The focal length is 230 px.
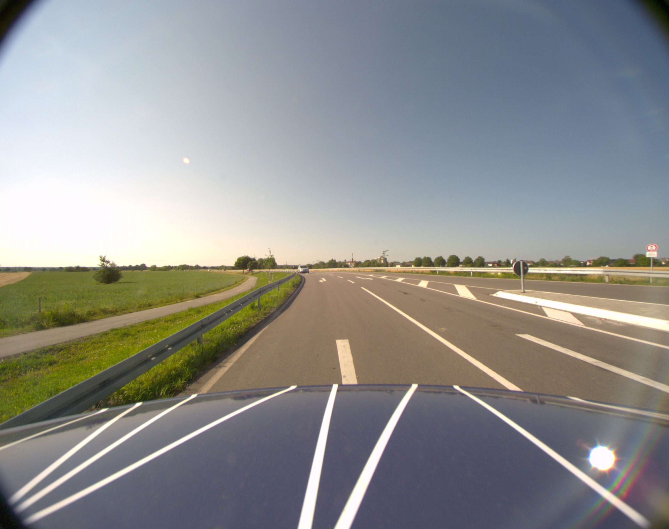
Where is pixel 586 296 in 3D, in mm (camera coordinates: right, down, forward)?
(9986, 1149, 9344)

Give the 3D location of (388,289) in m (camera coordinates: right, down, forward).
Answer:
(3.03, 1.29, 13.62)

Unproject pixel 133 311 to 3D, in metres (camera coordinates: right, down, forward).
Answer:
(-12.88, 2.81, 14.94)

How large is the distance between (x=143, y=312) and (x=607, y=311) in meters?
21.5

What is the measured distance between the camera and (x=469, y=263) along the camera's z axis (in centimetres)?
4131

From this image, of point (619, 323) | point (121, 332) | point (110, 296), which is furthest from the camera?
point (110, 296)

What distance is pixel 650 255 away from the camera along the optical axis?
19.1 metres

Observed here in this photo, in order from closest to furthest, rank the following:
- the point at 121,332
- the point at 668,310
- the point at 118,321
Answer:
the point at 668,310, the point at 121,332, the point at 118,321

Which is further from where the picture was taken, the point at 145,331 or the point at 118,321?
the point at 118,321

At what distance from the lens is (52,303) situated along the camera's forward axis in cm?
1779

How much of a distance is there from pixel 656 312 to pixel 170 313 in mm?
19386

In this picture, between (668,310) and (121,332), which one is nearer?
(668,310)

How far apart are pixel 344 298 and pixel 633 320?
334 inches

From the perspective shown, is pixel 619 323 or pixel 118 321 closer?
pixel 619 323

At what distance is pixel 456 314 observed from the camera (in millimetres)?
7243

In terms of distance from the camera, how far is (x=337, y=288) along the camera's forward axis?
15.2 meters

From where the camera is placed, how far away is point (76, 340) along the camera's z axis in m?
8.03

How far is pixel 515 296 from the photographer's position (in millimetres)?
9045

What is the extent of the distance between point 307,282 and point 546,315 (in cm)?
1623

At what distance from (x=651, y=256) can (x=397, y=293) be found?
77.7 feet

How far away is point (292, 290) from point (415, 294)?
23.8 ft

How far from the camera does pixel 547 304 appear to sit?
7.49m

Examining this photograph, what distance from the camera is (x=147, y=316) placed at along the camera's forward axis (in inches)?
512
